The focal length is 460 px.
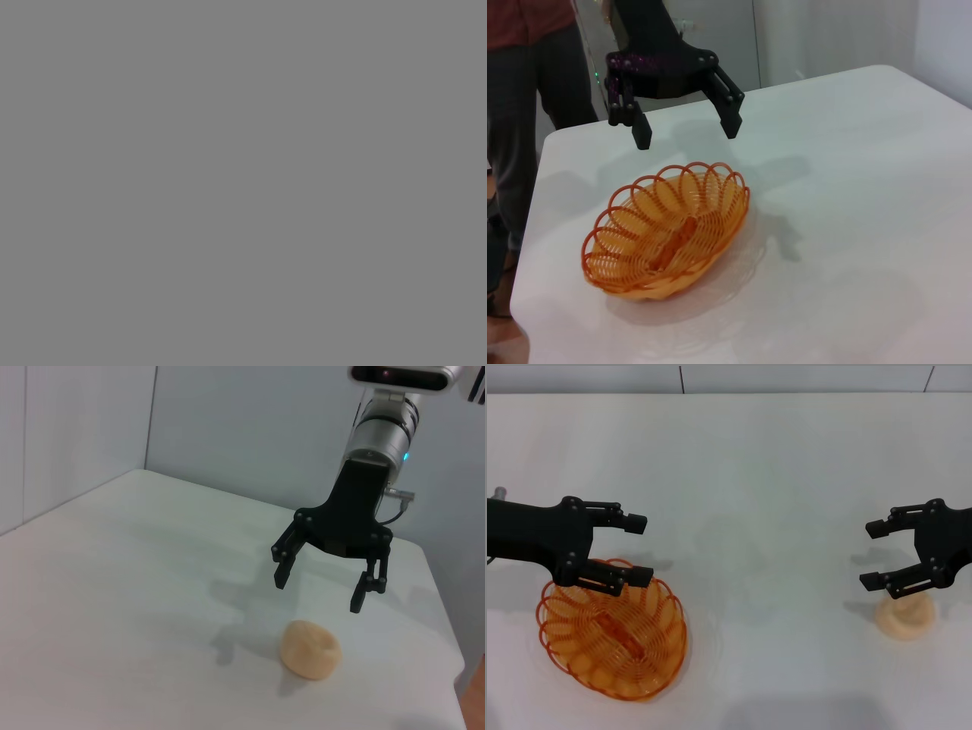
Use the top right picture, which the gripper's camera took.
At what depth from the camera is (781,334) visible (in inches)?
14.49

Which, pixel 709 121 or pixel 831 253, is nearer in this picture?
pixel 831 253

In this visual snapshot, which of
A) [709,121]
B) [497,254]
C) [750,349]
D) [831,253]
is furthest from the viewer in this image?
[497,254]

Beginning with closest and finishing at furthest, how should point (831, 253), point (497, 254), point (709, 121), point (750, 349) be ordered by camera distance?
point (750, 349) < point (831, 253) < point (709, 121) < point (497, 254)

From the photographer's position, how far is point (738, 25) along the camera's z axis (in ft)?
6.192

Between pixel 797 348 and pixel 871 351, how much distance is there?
55mm

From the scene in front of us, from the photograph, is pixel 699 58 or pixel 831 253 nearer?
pixel 699 58

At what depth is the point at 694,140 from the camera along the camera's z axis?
662mm

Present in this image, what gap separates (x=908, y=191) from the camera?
51.7 cm

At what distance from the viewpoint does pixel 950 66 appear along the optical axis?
73.5cm

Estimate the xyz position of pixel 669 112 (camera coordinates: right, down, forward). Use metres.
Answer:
(-0.106, -0.117, 0.750)

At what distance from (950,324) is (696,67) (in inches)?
11.25

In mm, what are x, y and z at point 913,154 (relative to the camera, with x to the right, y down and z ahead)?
(225, -36, 581)

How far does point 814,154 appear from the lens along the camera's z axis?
0.600 metres

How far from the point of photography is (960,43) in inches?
27.64

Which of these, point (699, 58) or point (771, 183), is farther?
point (771, 183)

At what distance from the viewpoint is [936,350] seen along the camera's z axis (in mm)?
347

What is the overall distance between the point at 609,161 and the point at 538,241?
16.6 centimetres

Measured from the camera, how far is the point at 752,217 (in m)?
0.499

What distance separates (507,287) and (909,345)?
1.345 metres

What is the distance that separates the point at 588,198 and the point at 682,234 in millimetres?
156

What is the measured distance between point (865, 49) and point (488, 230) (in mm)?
1271

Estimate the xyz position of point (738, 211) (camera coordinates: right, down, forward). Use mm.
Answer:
(4, 28, 459)
